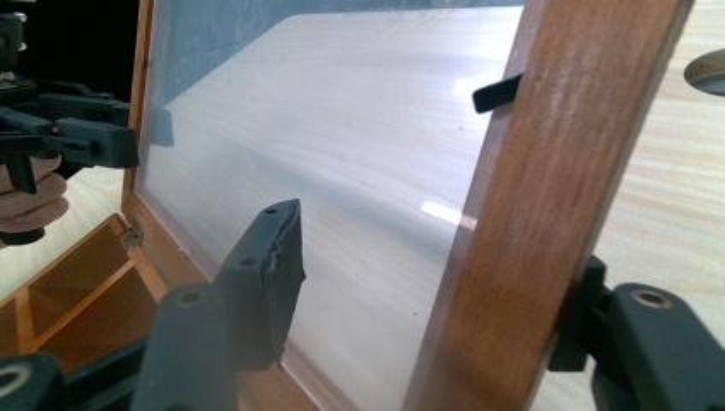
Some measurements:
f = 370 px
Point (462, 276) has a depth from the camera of 7.0 cm.
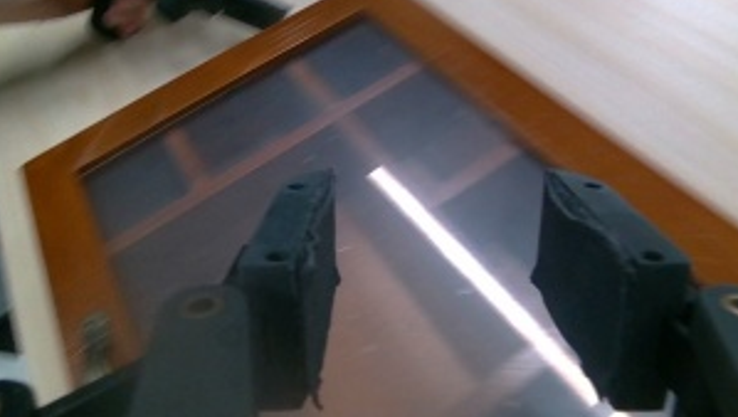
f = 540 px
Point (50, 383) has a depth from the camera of 25.1 cm.
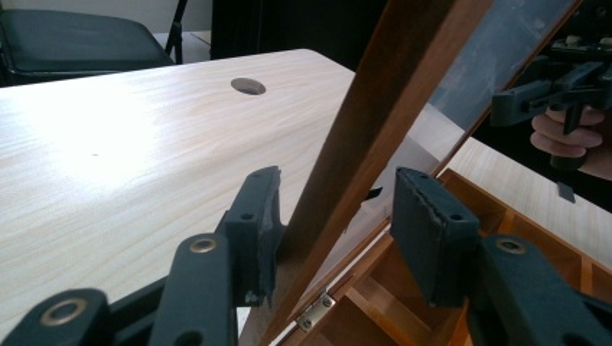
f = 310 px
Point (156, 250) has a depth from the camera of 21.7 cm.
